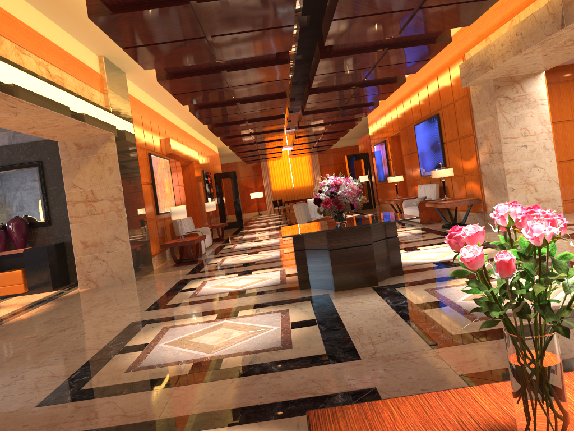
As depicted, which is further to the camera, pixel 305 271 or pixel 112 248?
pixel 112 248

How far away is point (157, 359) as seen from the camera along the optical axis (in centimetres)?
415

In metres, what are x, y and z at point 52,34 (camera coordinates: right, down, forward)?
(-3.40, -2.34, 7.21)

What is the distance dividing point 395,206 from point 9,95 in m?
14.1

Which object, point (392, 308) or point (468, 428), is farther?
point (392, 308)

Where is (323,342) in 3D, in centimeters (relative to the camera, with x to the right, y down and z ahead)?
(29, 118, 400)

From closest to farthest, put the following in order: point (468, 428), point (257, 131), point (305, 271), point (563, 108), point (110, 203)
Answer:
point (468, 428) → point (305, 271) → point (110, 203) → point (563, 108) → point (257, 131)

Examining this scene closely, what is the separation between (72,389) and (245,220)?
2460 cm

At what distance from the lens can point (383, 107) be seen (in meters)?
17.3

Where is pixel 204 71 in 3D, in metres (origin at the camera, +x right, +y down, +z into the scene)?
(-1.33, -1.99, 7.98)

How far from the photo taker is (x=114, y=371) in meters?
3.99

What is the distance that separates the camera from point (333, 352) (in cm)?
370

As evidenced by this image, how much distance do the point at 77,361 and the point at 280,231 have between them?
39.2 feet

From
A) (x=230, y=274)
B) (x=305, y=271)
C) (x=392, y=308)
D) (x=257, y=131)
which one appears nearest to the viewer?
(x=392, y=308)

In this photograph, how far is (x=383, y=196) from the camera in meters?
19.3

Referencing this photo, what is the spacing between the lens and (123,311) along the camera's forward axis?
6.47 m

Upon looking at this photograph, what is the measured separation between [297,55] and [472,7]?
16.1ft

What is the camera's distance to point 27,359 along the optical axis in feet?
15.5

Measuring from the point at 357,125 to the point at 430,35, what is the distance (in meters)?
18.1

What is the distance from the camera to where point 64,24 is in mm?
7419

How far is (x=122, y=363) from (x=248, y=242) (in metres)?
9.67

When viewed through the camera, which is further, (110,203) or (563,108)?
(563,108)

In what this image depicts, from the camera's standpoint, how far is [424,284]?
5534mm
